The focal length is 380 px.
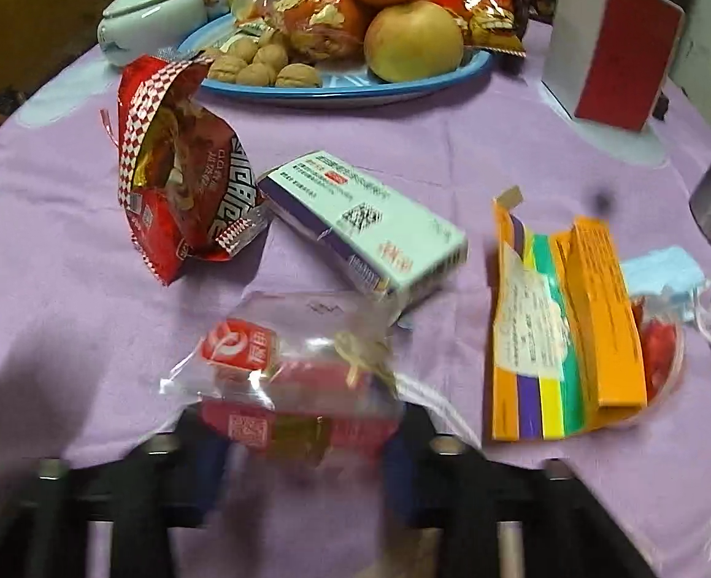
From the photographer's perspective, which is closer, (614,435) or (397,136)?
(614,435)

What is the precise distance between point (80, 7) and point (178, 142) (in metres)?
2.274

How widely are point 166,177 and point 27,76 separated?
6.474ft

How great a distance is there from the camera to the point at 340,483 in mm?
126

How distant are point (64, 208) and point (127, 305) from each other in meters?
0.118

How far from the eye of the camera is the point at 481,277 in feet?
0.577

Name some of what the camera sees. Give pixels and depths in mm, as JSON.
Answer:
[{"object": "red pack", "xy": [183, 180], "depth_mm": 118}, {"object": "bag", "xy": [293, 370], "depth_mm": 85}]

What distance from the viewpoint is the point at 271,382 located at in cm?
8.2

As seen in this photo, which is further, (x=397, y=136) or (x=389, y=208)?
(x=397, y=136)

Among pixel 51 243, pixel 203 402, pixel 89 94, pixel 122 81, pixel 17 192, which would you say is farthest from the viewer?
pixel 89 94

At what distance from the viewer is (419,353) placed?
15.5cm

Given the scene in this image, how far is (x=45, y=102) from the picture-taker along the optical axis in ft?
1.000

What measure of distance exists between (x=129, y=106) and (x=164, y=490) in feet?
0.378

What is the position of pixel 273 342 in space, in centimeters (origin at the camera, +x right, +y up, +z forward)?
(-2.0, -1.3, 8.9)

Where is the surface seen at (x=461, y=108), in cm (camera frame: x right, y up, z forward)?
(8.6, 13.8, 26.2)

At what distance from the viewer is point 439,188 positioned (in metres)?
0.209

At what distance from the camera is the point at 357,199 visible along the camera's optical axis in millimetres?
165

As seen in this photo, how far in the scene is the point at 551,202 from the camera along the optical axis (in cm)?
20.8
